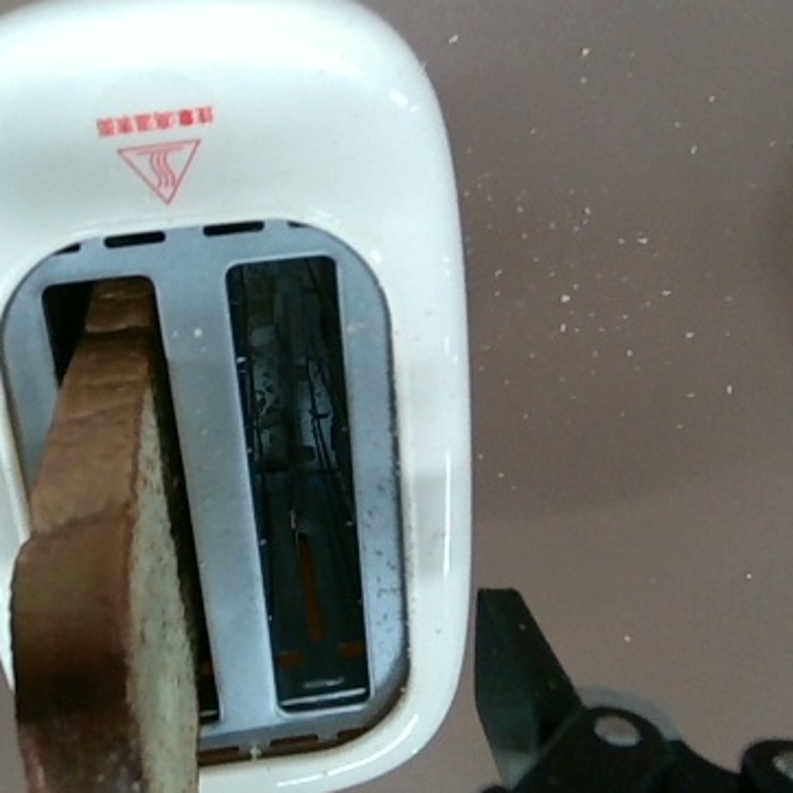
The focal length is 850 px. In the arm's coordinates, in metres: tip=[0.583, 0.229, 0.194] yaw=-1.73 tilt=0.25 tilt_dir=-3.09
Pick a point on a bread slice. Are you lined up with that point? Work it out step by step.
Bread slice: at (101, 603)
Where the gripper would land: (227, 477)
Error right in the image: about -0.020 m
Error up in the image: about 0.014 m (measured parallel to the ground, though from here the point appears below the landing spot)
Image right, in the arm's axes = (cos(yaw), sin(yaw)) = (cos(-1.73), sin(-1.73)) = (-0.159, -0.987)
Image up, in the arm's axes = (-sin(yaw), cos(yaw)) = (0.987, -0.159)
Move = error right * image right + error up * image up = -0.020 * (-0.159, -0.987) + 0.014 * (0.987, -0.159) = (0.017, 0.018) m
Goal = tip + move = (0.583, 0.229) + (0.017, 0.018) = (0.600, 0.247) m
Length of the move = sqrt(0.017^2 + 0.018^2) = 0.025 m
Lined up (within 0.02 m)? 0.025 >= 0.02, so no
